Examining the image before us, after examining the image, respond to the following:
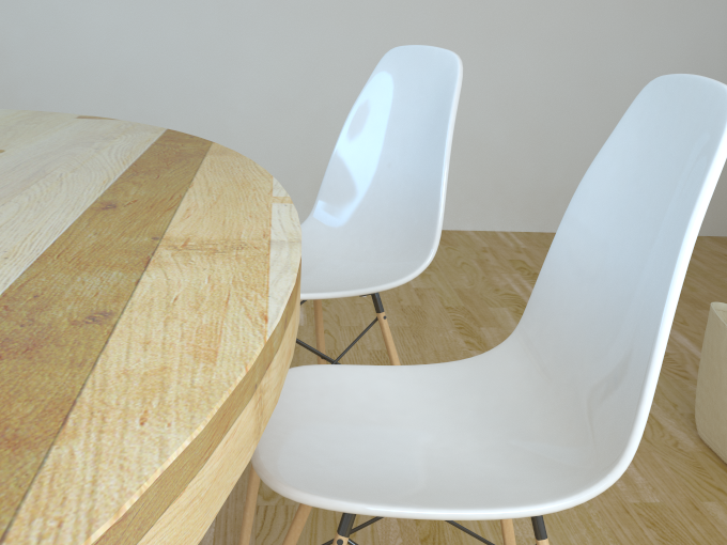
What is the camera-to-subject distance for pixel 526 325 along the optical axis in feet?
4.34

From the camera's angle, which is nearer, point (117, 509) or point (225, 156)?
point (117, 509)

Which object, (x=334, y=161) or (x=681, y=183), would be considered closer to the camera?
(x=681, y=183)

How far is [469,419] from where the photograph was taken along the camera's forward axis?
1216 millimetres

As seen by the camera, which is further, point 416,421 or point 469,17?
point 469,17

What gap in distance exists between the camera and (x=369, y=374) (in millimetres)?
1305

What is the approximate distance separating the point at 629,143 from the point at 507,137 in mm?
3253

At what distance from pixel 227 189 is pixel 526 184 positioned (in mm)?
3404

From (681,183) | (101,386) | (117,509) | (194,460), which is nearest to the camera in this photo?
(117,509)

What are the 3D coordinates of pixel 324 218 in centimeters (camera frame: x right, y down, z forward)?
(-8, -12, 207)

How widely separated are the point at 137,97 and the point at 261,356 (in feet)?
12.4

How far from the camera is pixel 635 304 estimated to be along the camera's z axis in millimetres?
1066

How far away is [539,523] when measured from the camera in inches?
41.4

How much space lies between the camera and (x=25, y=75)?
13.5ft

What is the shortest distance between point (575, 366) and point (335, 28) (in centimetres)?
326

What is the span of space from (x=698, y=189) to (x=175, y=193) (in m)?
0.60

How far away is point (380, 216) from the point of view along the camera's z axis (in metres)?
1.95

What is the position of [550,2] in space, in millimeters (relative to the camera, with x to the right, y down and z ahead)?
(849, -1229, 4232)

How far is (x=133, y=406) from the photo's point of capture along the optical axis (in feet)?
1.74

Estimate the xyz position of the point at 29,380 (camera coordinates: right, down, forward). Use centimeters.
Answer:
(-19, 6, 56)

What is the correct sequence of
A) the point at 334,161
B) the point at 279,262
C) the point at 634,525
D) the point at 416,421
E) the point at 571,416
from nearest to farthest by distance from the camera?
the point at 279,262
the point at 571,416
the point at 416,421
the point at 634,525
the point at 334,161

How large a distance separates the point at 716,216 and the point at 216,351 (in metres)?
4.36

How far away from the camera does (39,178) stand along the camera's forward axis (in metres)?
1.20
